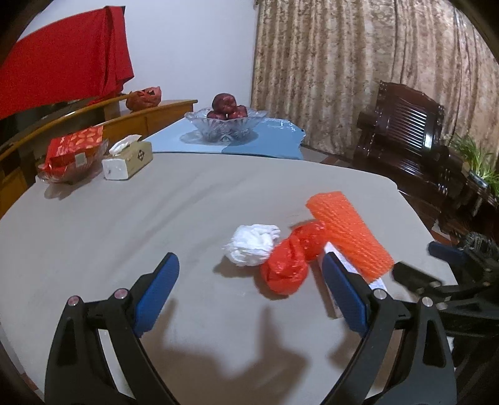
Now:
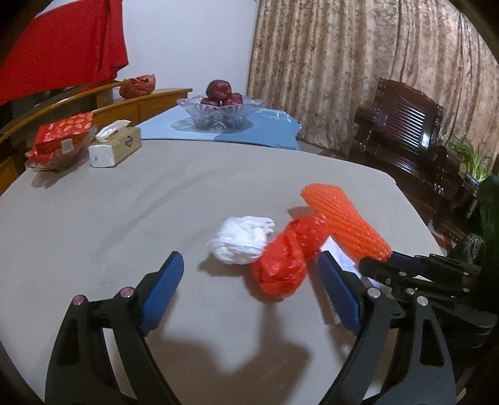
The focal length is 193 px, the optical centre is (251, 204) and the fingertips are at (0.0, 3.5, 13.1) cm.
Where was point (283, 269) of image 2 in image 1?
[287, 268]
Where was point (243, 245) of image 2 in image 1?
[253, 248]
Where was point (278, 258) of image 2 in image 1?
[283, 259]
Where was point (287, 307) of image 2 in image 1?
[291, 303]
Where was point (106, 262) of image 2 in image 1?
[123, 270]
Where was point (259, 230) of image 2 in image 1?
[266, 235]
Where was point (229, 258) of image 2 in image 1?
[242, 260]
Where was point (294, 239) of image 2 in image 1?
[297, 243]
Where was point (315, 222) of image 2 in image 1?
[316, 228]
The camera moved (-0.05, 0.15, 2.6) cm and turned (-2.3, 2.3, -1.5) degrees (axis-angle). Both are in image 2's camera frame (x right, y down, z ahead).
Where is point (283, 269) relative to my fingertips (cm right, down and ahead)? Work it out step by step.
Same point in image 1: (287, 268)
Lens distortion: small
Without the rotation = (287, 268) rotated by (2.3, -2.3, 1.5) degrees = (277, 260)
Disparity in y = 260 − 269 = -9 px, too small to triangulate
Estimated depth ≈ 14.4 cm
Right of the camera ≈ 2.5 cm
Down from the camera ≈ 5.1 cm
From the fingertips = (right, down, depth) − fingertips = (2.5, 5.1, 14.4) − (0.0, 3.5, 13.1) = (2.5, 1.6, 1.3) cm
Between the fingers? no
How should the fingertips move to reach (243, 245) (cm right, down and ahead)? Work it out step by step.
Same point in image 1: (253, 248)
Lens distortion: small
Without the rotation = (253, 248) rotated by (2.3, -2.3, 1.5) degrees = (244, 240)
Disparity in y = 240 − 245 = -5 px, too small to triangulate
Estimated depth ≈ 15.1 cm
Right of the camera = (x − centre x) × depth ÷ focal length = (243 − 251) × 15.1 ÷ 193 = -0.6 cm
Down from the camera = (y − centre y) × depth ÷ focal length = (245 − 204) × 15.1 ÷ 193 = 3.2 cm
From the fingertips = (right, down, depth) − fingertips = (-0.6, 3.2, 15.1) − (0.0, 3.5, 13.1) = (-0.6, -0.3, 2.0) cm
Between the fingers? no
